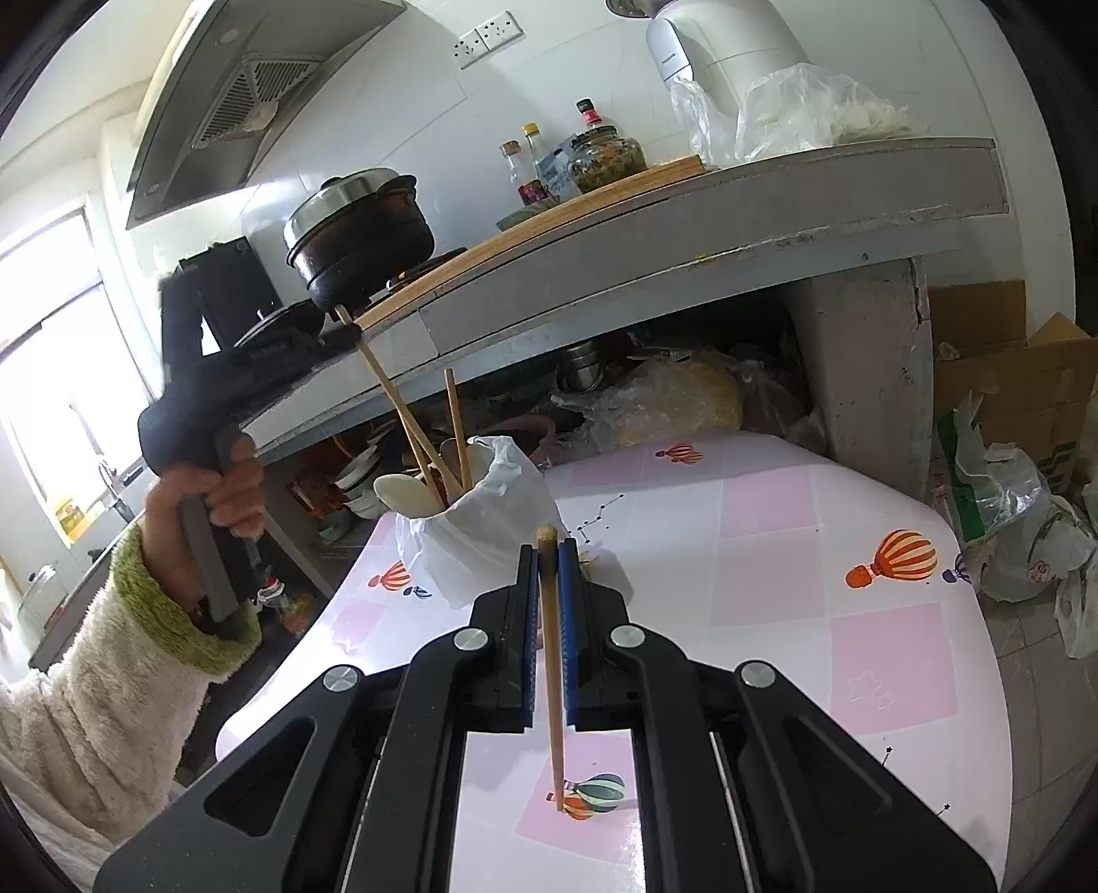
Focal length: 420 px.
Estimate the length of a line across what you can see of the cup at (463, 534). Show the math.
Physical span ≈ 13.5 cm
Edge pixels: (412, 579), (539, 470)
Apparent span = √((539 - 412)² + (579 - 470)²) = 167 px
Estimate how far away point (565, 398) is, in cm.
71.8
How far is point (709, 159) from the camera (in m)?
0.337
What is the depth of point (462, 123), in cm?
74.2
